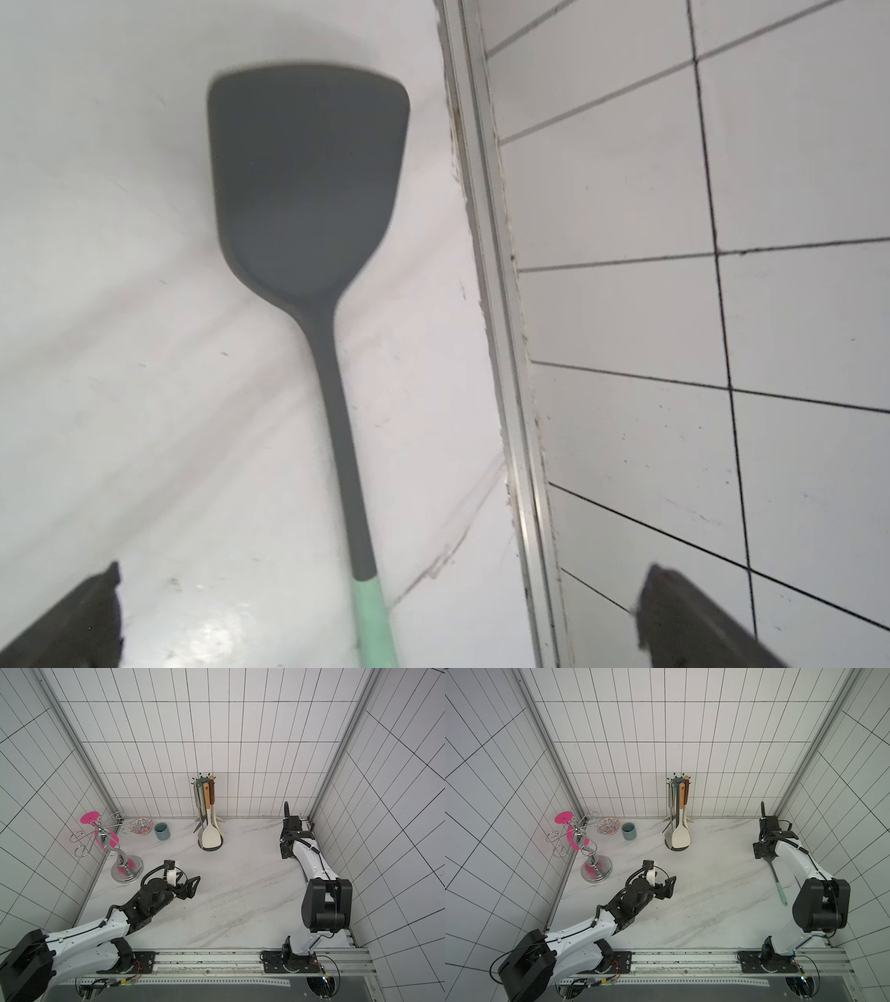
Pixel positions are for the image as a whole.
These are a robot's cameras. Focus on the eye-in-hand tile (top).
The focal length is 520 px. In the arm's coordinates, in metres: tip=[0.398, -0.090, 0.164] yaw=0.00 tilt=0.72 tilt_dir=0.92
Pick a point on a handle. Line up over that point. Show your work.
Handle: pixel (382, 647)
Where the gripper would land: (220, 460)
Gap right in the image ≈ 0.077 m
Gap up in the image ≈ -0.086 m
Image right, in the arm's axes = (cos(yaw), sin(yaw)) = (cos(0.00), sin(0.00)) = (1.000, 0.000)
Image up, in the arm's axes = (-sin(yaw), cos(yaw)) = (0.000, 1.000)
Move = gap right × image right + gap up × image up = 0.077 × (1.000, 0.000) + (-0.086) × (0.000, 1.000) = (0.077, -0.086) m
Target = tip + move = (0.398, -0.090) + (0.077, -0.086) = (0.475, -0.176) m
Length of the move = √(0.077² + (-0.086)²) = 0.115 m
Lined up already (within 0.02 m)? 0.115 ≥ 0.02, so no
